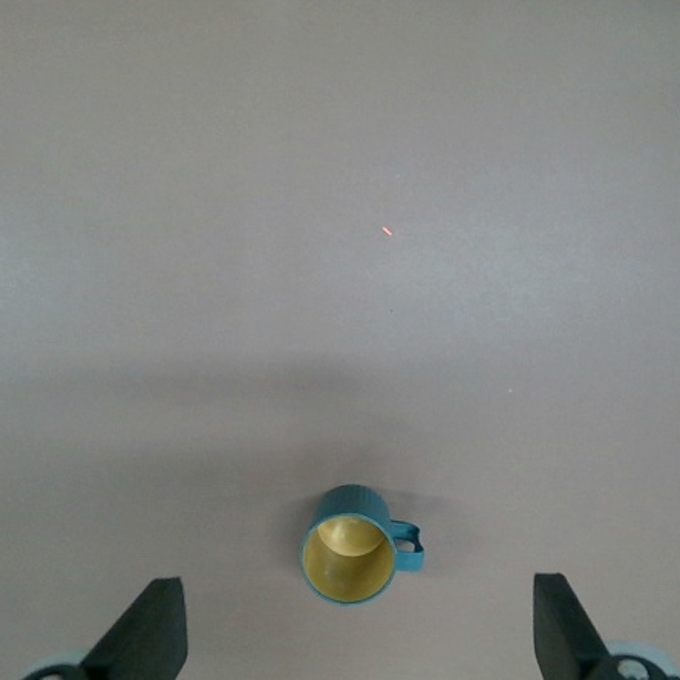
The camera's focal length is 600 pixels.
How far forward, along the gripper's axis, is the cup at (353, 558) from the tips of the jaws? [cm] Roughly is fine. 40 centimetres
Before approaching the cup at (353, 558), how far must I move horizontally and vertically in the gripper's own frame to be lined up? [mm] left 31 millimetres, then down 174 millimetres
